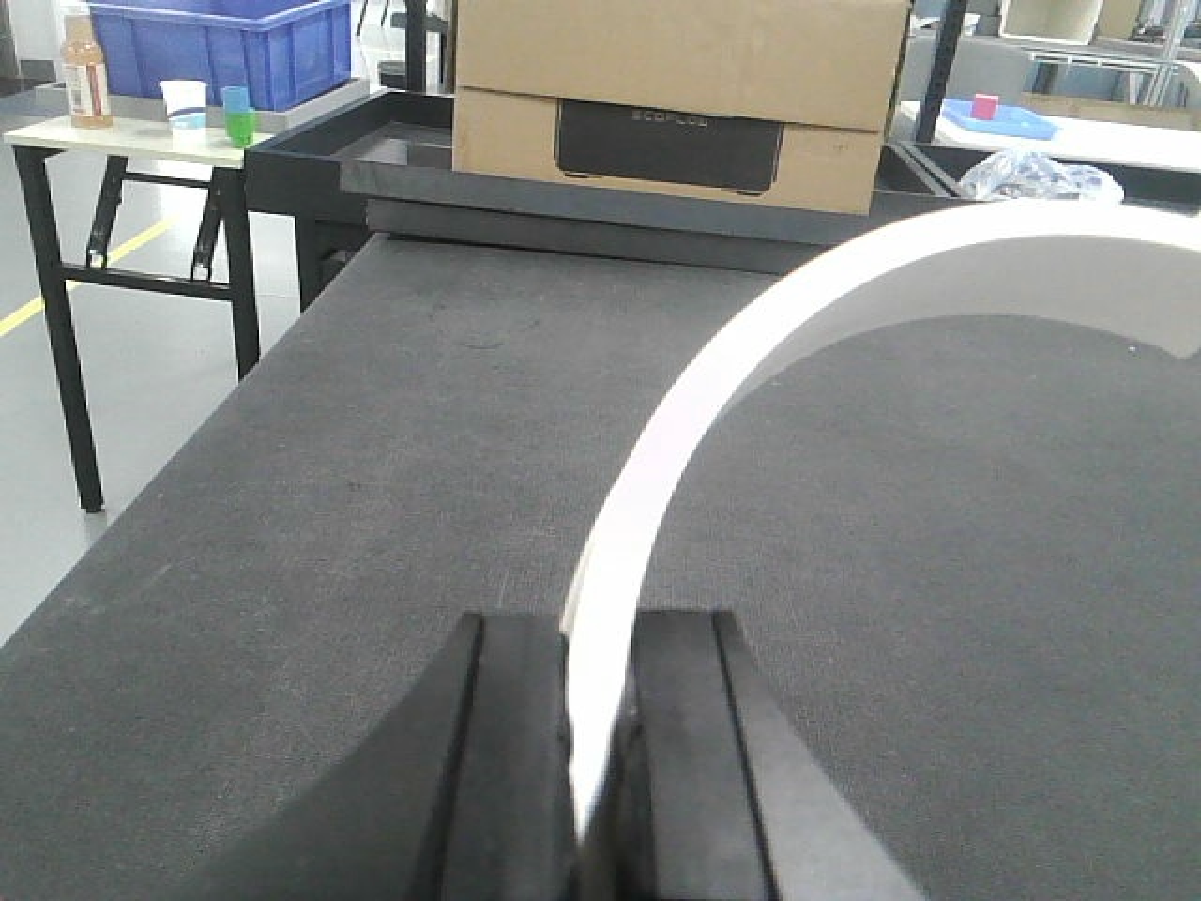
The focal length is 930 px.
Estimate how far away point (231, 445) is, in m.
0.641
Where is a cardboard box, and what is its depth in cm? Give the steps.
Pixel: (674, 55)
Edge pixels: (455, 106), (890, 106)
Span in pixels = 890 − 455 = 435 px
Physical span ≈ 45.7 cm
Distance from the camera = focal length × physical span / span in pixels = 930 × 45.7 / 435 = 97.7 cm
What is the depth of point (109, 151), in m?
1.480
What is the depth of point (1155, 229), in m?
0.147
